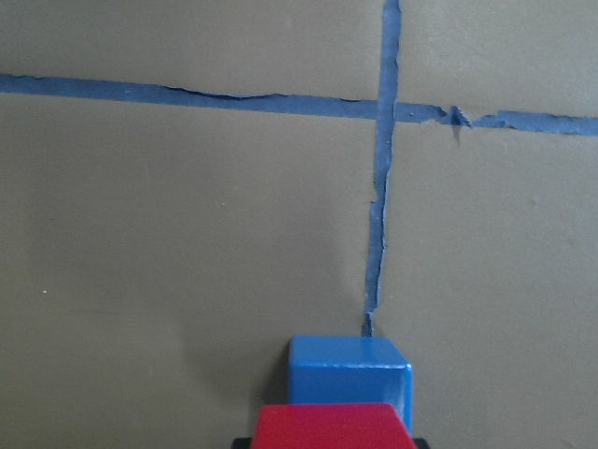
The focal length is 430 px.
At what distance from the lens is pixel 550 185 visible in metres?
0.229

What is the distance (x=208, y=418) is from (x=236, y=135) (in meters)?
0.147

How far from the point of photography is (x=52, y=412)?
22.3 centimetres

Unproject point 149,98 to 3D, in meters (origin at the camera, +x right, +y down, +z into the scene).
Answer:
(-0.078, -0.067, 0.227)

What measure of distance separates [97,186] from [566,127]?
248 millimetres

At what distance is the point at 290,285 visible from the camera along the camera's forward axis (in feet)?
0.742

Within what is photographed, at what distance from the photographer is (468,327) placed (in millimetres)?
227

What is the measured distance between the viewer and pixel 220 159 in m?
0.227

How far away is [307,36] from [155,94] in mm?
85

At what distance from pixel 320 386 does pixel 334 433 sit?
33mm

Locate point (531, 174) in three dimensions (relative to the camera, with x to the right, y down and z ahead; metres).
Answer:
(0.122, -0.028, 0.229)

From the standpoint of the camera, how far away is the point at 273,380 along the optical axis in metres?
0.225

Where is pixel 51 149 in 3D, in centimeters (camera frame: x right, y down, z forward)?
(-12.8, -4.0, 22.5)

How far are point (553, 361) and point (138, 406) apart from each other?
0.217 m

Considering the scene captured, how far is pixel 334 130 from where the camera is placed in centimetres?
22.8

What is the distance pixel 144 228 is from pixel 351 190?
0.110 m

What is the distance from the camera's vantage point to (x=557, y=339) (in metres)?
0.228

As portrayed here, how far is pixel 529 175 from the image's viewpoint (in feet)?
0.751
